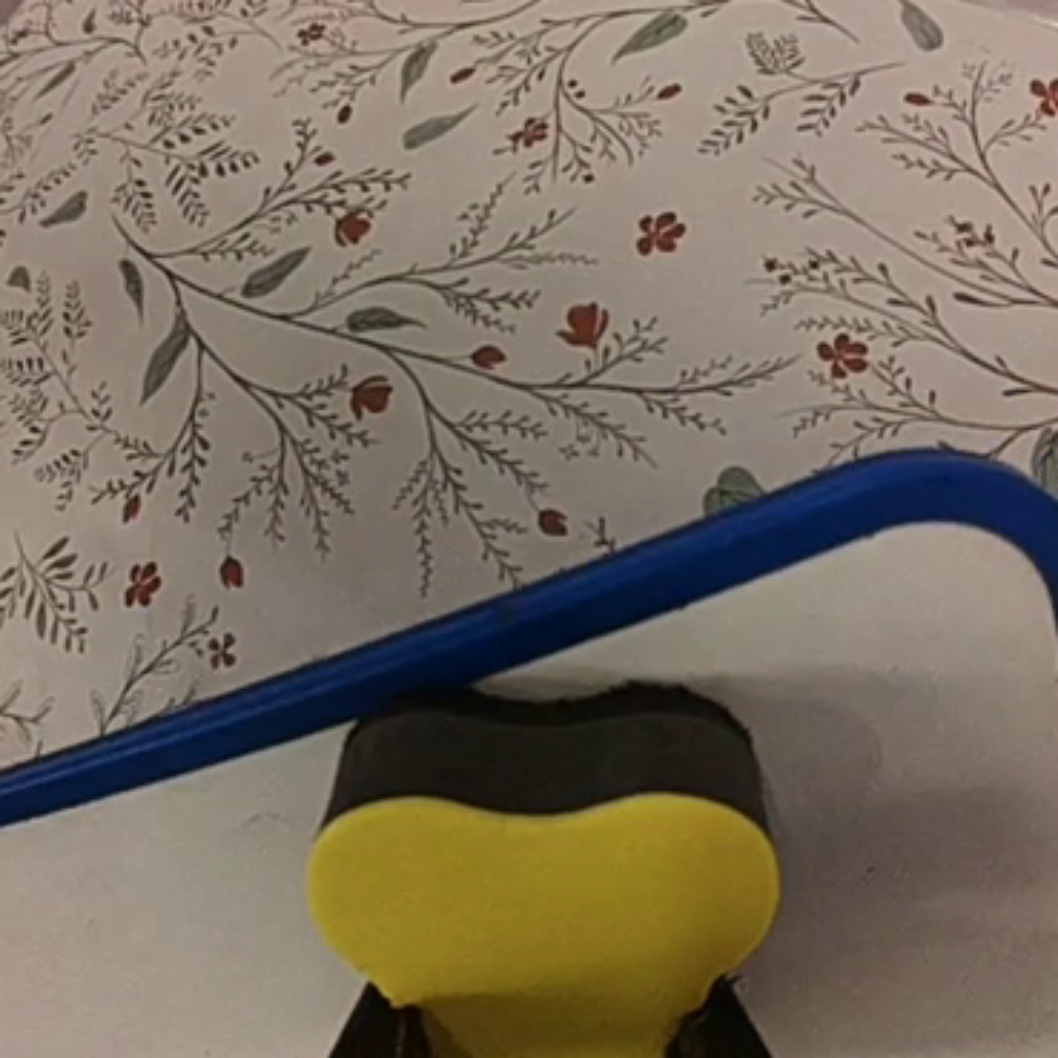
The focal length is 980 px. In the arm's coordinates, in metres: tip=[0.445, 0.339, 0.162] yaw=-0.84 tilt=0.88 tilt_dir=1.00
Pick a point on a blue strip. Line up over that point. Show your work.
Blue strip: pixel (821, 514)
Going straight down, the gripper lands at: (548, 984)
Offset right in the picture ≈ 0.033 m
Offset up in the picture ≈ 0.039 m
Picture right, in the arm's axes = (cos(yaw), sin(yaw)) = (cos(-0.84), sin(-0.84)) = (0.667, -0.745)
Picture up, in the arm's axes = (-sin(yaw), cos(yaw)) = (0.745, 0.667)
Move = offset right * picture right + offset up * picture up = 0.033 * (0.667, -0.745) + 0.039 * (0.745, 0.667) = (0.051, 0.001) m
New position = tip + move = (0.445, 0.339) + (0.051, 0.001) = (0.496, 0.340) m
Length of the move = sqrt(0.051^2 + 0.001^2) = 0.051 m
Already lined up (within 0.02 m)? 0.051 >= 0.02, so no
